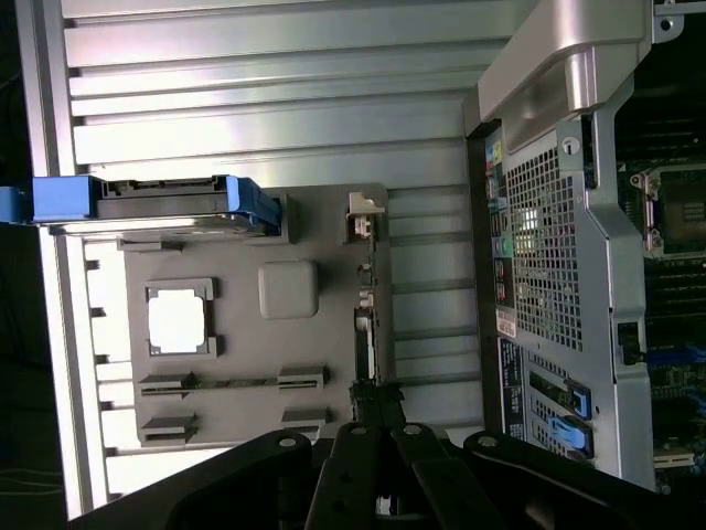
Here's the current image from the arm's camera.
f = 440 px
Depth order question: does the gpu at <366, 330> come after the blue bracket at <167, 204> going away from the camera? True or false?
true
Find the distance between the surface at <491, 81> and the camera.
28.4 cm
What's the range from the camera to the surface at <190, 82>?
36.0 cm
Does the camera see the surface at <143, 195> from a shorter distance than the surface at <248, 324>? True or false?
true
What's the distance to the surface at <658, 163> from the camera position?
34.6 cm
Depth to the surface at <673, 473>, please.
35.2 cm
